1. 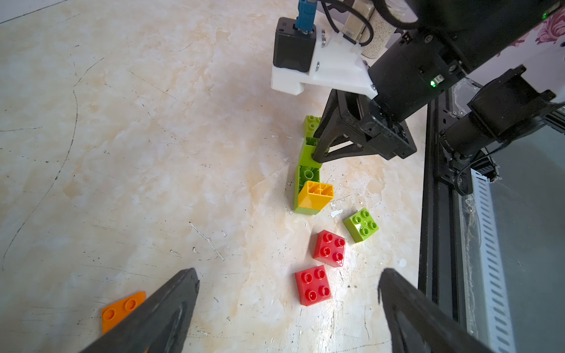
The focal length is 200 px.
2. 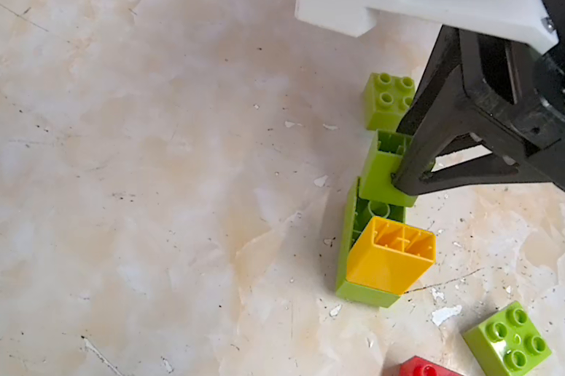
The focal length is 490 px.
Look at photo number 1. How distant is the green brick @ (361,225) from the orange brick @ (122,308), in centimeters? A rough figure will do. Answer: 27 cm
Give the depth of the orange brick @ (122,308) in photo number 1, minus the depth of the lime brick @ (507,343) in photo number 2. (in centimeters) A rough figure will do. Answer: -9 cm
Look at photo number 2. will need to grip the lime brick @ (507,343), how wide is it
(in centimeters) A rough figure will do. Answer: 4 cm
